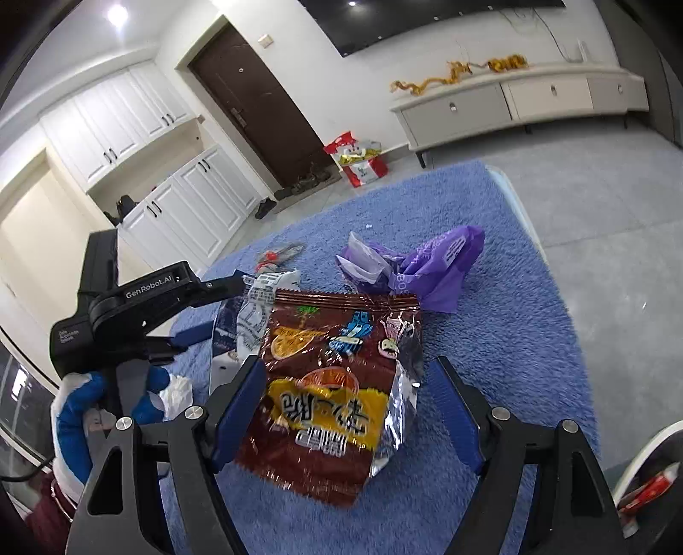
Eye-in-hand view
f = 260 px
[request] Guess how far the spot at pixel (227, 177) is from the lens. Measure in feet. Digits only.
[reply] 7.4
[request] Guess how far the spot at pixel (284, 508) is from the lens. Measure in feet. Digits only.
[reply] 0.4
[request] Guess how far the spot at pixel (238, 289) is from the lens. Measure in feet. Digits only.
[reply] 0.7
[request] Guess how far the spot at pixel (121, 273) is from the lens. Measure in feet. Digits only.
[reply] 4.8
[request] Guess how far the spot at pixel (293, 218) is from the lens. Measure in feet. Digits only.
[reply] 6.4
[request] Guess how far the spot at pixel (360, 388) is from the lens. Measure in feet. Digits only.
[reply] 0.4
[request] Determine whether the spot at pixel (235, 76) is located at a distance greater than 3.6 feet from the camera.
[reply] yes
